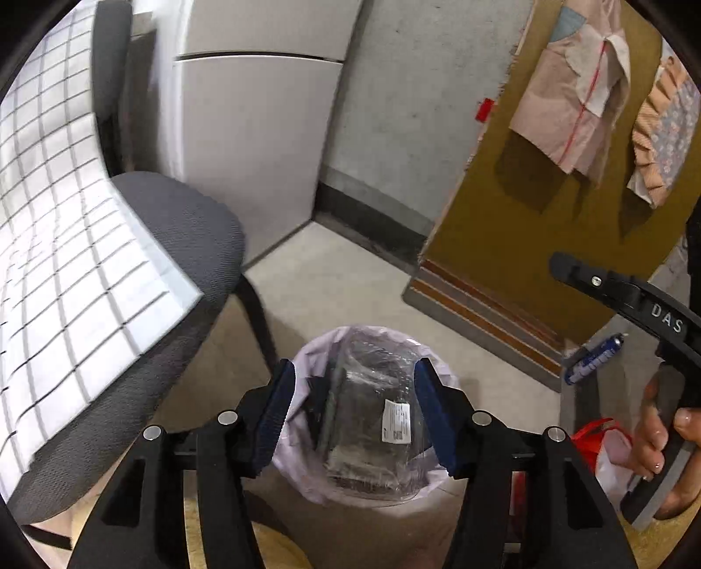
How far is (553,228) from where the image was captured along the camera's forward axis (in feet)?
1.937

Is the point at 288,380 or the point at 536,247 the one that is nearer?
the point at 288,380

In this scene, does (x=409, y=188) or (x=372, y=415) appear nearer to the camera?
(x=372, y=415)

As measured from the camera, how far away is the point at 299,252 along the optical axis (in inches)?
34.74

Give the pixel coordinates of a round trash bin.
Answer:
[306,363]

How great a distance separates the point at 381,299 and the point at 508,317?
0.512 metres

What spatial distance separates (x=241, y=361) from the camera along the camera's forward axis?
0.601 m

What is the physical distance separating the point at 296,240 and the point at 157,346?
833 millimetres

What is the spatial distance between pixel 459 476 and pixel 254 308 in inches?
8.33

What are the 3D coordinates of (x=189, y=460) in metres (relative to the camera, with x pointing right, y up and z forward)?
(-0.051, -0.050, 0.061)

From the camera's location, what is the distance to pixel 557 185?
1.682ft

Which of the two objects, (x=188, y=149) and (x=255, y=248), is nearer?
(x=188, y=149)

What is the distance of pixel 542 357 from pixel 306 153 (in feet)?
3.531

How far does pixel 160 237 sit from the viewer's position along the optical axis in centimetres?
17.0

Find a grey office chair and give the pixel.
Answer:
(175,244)

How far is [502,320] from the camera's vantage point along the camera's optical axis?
894mm

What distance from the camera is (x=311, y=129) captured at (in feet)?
2.125

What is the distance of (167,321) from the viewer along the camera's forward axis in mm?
132

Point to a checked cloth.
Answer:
[65, 244]

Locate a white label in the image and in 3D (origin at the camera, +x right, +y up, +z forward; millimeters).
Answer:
[396, 422], at (58, -165, 329)

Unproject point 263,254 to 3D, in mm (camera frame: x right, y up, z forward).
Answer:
(-292, 144, 841)
